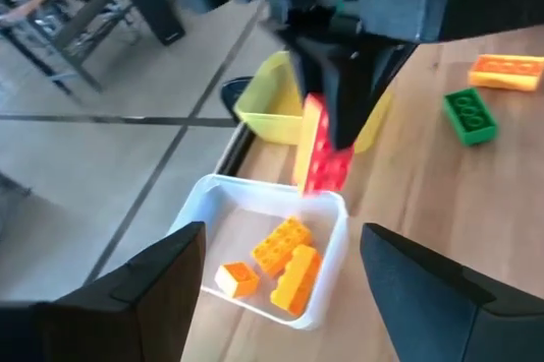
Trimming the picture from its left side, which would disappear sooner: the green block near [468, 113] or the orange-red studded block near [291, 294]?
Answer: the orange-red studded block
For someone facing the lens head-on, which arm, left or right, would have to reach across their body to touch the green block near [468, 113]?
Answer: right
